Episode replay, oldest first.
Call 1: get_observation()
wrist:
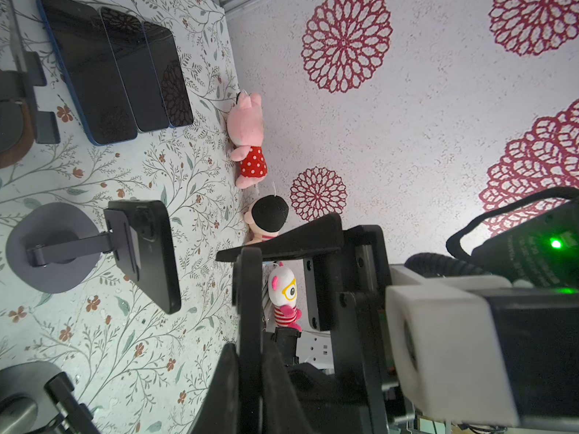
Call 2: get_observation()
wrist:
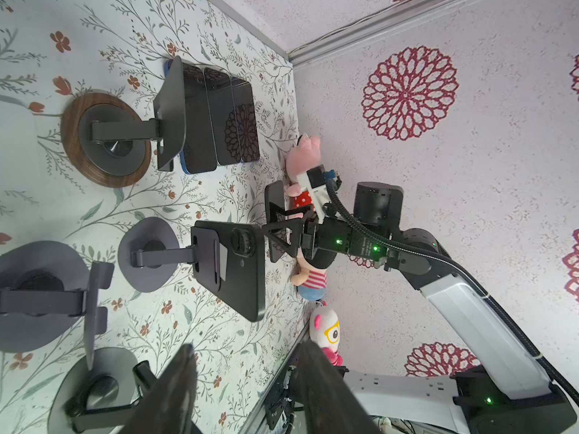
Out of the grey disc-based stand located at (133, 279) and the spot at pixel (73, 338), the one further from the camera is the grey disc-based stand located at (133, 279).
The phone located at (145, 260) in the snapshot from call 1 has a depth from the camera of 0.163 meters.
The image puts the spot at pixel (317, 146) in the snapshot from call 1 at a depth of 0.733 meters.
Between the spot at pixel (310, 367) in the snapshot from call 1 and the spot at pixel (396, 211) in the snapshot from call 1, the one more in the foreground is the spot at pixel (310, 367) in the snapshot from call 1.
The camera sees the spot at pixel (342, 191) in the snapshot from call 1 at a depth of 0.763 meters.
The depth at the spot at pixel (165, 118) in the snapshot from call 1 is 0.373 meters.
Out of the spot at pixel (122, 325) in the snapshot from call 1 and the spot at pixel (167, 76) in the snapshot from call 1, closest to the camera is the spot at pixel (122, 325) in the snapshot from call 1.
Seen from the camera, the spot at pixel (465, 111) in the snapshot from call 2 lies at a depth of 0.654 meters.
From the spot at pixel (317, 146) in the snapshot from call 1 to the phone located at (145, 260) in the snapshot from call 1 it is 0.635 meters.
